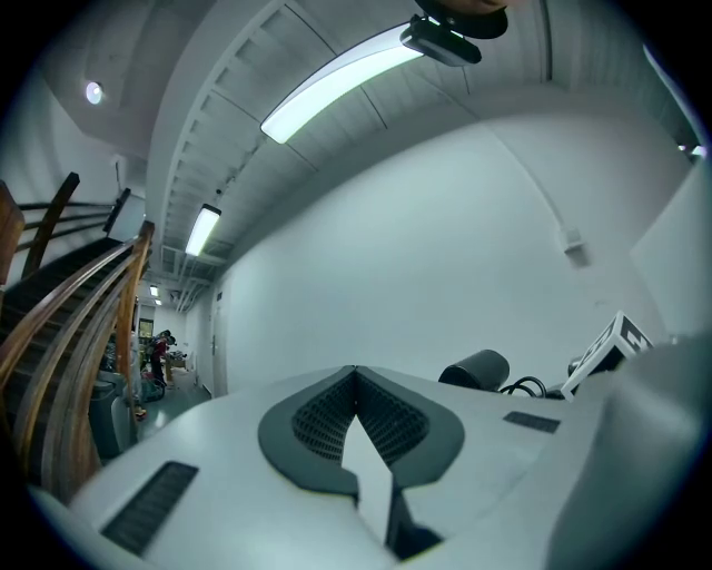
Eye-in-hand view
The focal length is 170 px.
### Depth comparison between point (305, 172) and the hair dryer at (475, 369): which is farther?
Point (305, 172), by depth.

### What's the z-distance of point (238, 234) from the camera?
It's roughly 226.9 centimeters from the lens.

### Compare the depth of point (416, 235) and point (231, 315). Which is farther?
Point (231, 315) is more distant.

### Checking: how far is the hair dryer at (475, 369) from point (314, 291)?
I'd say 101.4 centimeters.

